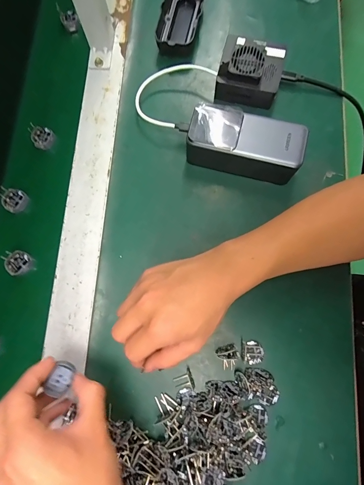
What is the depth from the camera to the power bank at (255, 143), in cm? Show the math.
Edge pixels: (187, 131), (303, 159)
Actual span parallel to the image plane ≈ 13.9 cm
Span in pixels = √((303 − 187)² + (159 − 131)²) = 119 px
Focal length ≈ 290 px
Depth = focal length × actual span ÷ span in pixels = 290 × 13.9 ÷ 119 = 33.9 cm
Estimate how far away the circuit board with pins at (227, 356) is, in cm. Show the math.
Edge pixels: (221, 346), (233, 370)
Actual span parallel to the image plane ≈ 2.9 cm
Span in pixels = √((233 − 221)² + (370 − 346)²) = 27 px
Depth = focal length × actual span ÷ span in pixels = 290 × 2.9 ÷ 27 = 31.1 cm
